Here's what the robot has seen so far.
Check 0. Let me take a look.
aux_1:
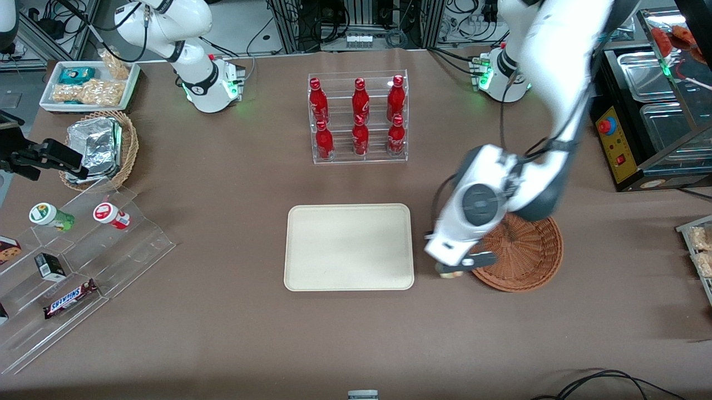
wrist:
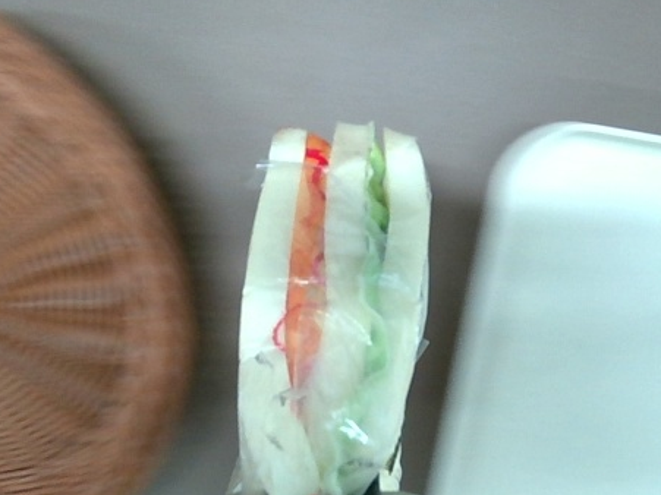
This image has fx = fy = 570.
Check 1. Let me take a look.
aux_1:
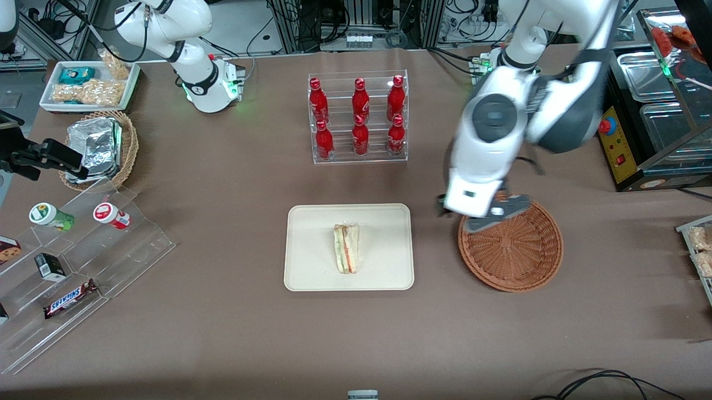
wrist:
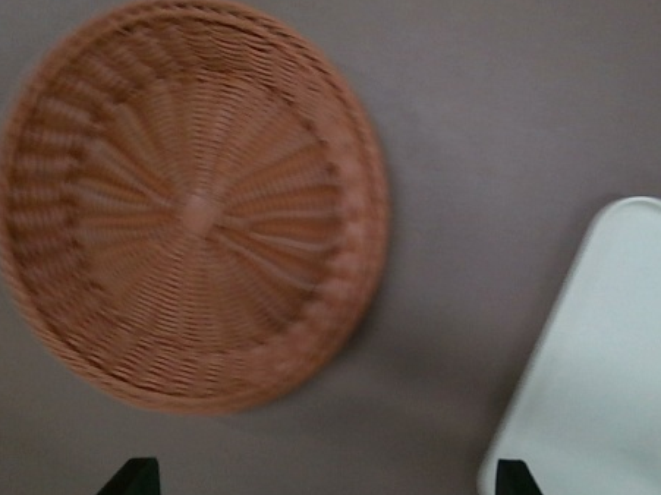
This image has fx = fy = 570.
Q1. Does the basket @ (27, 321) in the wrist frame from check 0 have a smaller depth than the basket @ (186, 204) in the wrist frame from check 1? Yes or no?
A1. Yes

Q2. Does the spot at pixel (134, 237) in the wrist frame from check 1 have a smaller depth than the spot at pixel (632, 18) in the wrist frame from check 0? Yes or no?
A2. No

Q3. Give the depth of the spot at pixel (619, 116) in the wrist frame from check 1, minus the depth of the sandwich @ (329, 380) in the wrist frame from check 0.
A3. 11.0 inches

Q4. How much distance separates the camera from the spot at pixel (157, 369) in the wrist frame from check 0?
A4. 10.0 inches

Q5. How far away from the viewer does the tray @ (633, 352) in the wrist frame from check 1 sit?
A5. 15.6 inches

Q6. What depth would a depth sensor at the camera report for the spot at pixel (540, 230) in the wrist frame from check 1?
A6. 16.1 inches

